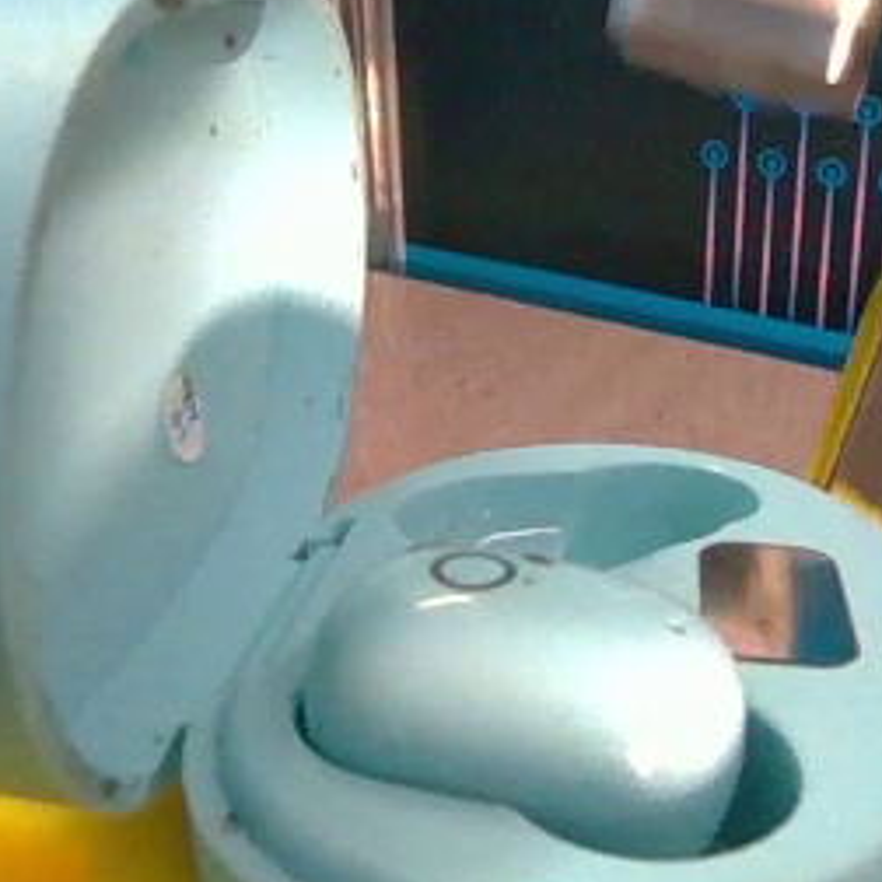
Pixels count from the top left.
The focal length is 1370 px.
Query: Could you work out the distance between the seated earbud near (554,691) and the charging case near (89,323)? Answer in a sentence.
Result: The distance separating the seated earbud near (554,691) and the charging case near (89,323) is roughly 3.3 cm.
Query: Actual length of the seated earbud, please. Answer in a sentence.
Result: The true length of the seated earbud, not its pixel size, is 2.0 cm.
